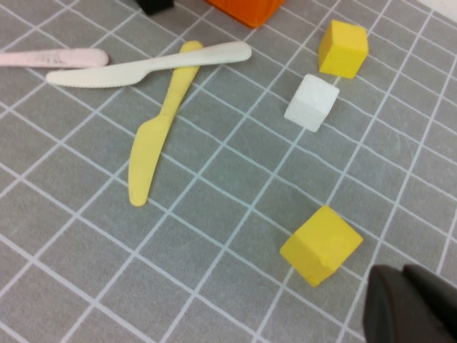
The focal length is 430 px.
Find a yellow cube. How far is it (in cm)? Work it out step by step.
Pixel: (320, 242)
Endpoints: (296, 270), (345, 221)
Apparent size = √((345 − 296)² + (270 − 221)²) = 69 px
Actual size ≈ 4.8 cm
Depth = focal length × actual size ÷ apparent size = 430 × 4.8 ÷ 69 = 29.9 cm
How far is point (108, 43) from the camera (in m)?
0.382
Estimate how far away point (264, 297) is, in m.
0.291
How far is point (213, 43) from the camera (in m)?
0.411
